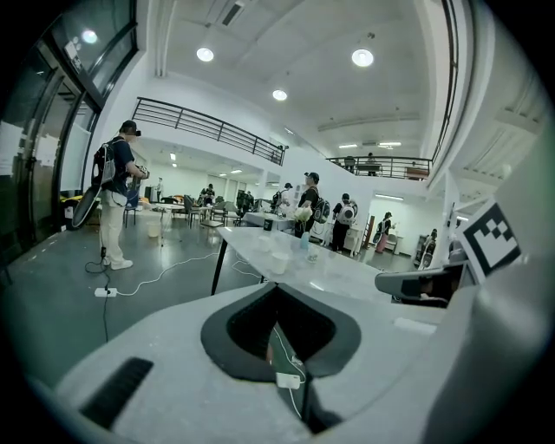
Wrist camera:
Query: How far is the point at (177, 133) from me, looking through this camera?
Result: Around 3.10 m.
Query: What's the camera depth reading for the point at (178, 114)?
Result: Around 2.91 m.
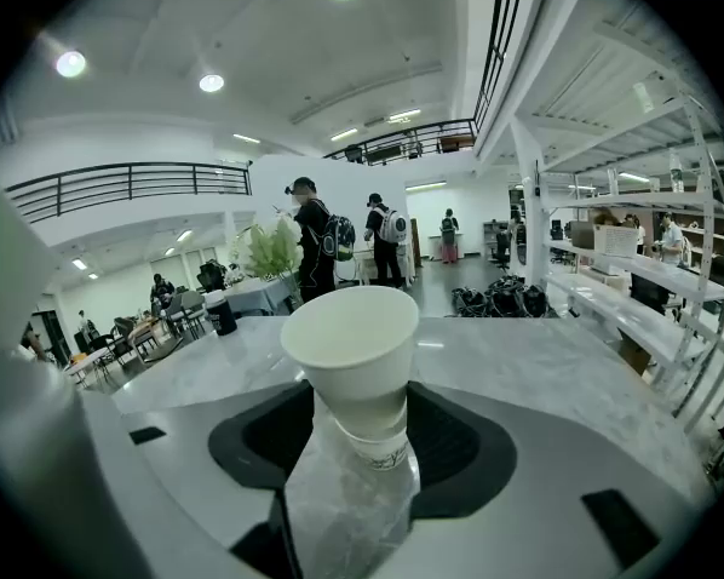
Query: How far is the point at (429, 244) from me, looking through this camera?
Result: Around 4.75 m.
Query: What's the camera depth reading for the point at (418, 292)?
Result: Around 2.78 m.
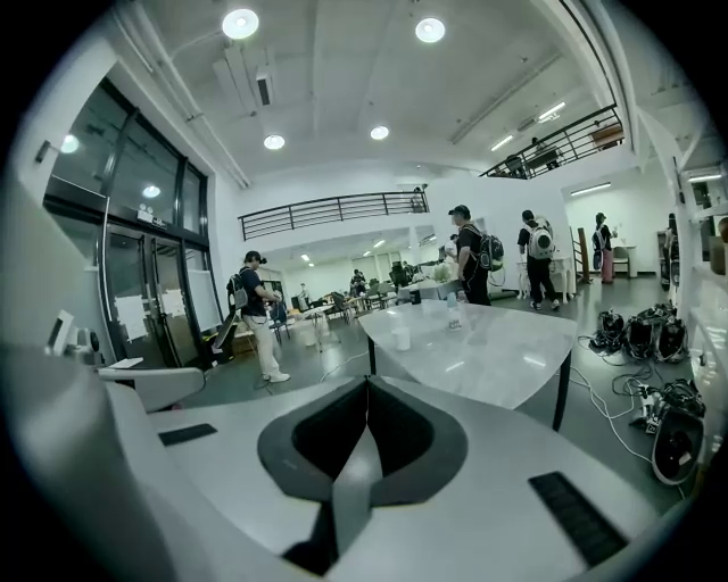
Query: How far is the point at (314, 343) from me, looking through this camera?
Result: Around 3.16 m.
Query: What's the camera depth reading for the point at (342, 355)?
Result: Around 2.47 m.
